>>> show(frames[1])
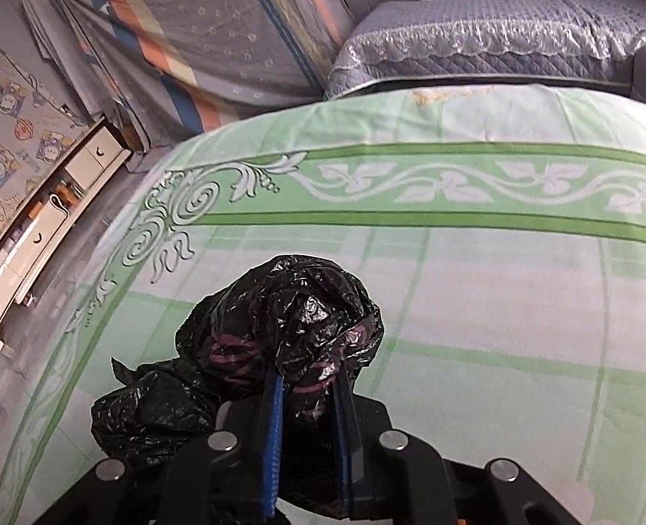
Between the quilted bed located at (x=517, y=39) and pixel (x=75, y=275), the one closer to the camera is the quilted bed located at (x=517, y=39).
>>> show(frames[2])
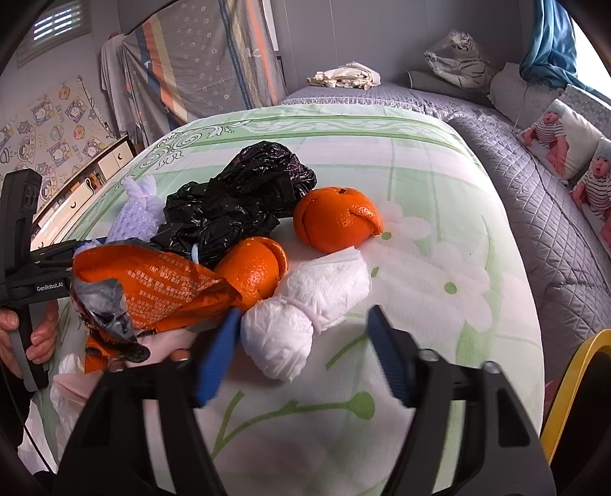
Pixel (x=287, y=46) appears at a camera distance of 151.1 cm.
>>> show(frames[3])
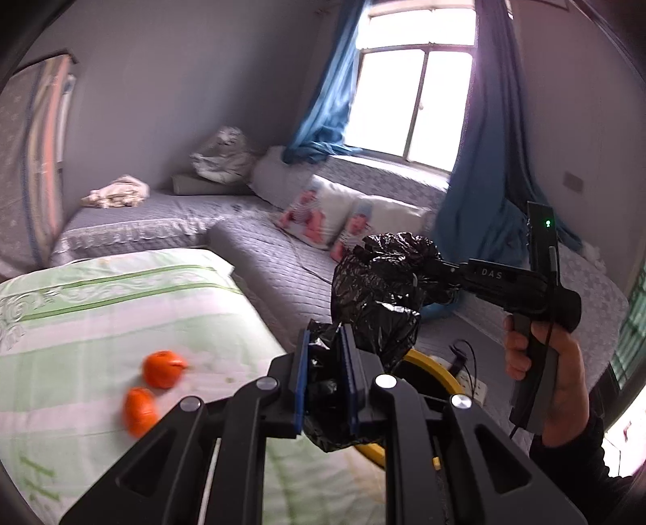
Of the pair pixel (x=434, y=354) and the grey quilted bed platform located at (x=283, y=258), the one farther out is the grey quilted bed platform located at (x=283, y=258).
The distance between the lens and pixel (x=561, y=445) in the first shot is 14.1 cm.
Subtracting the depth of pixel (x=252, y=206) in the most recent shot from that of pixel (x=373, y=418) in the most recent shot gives -162.9 cm.
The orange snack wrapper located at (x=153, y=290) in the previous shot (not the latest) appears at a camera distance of 10.2 cm.
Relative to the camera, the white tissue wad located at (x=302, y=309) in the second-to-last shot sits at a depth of 10.6 cm.
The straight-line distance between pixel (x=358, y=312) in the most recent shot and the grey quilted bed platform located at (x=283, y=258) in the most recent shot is 87.5 cm.
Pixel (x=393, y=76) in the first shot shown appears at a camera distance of 105.8 cm.
